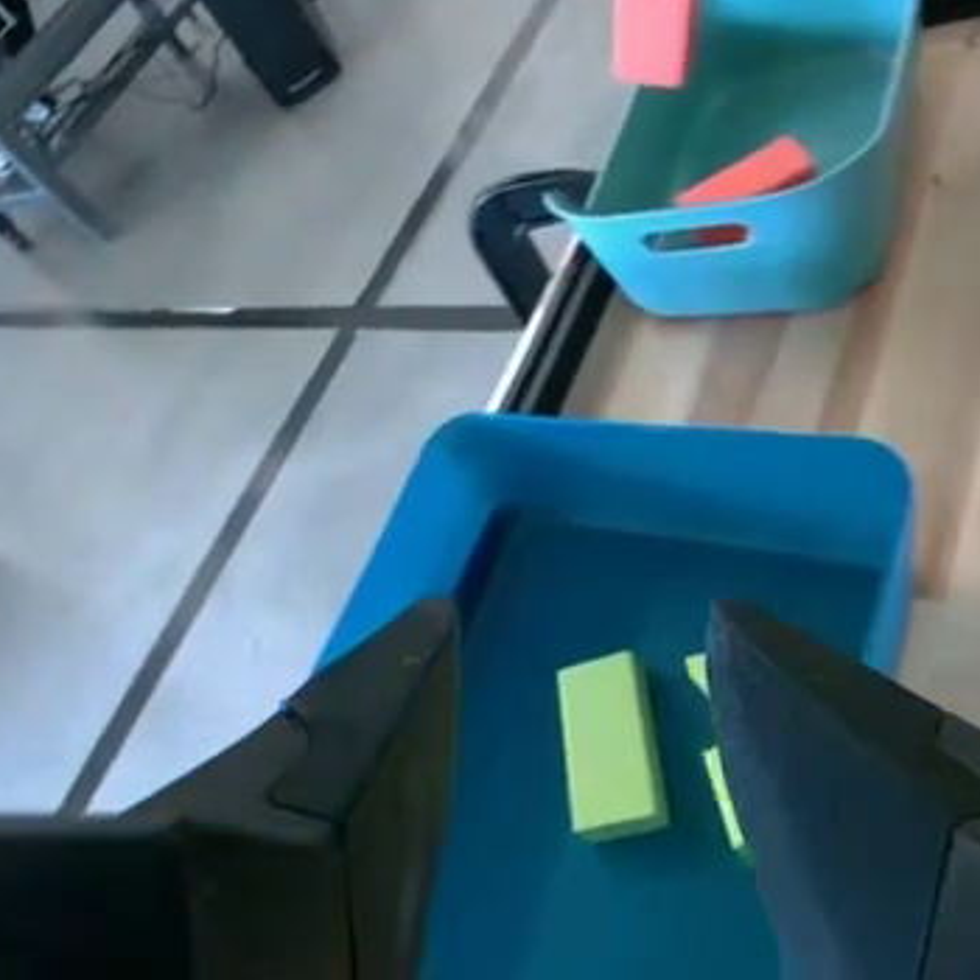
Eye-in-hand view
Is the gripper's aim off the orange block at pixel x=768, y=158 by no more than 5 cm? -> No
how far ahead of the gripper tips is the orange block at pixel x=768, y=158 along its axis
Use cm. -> 34.9 cm
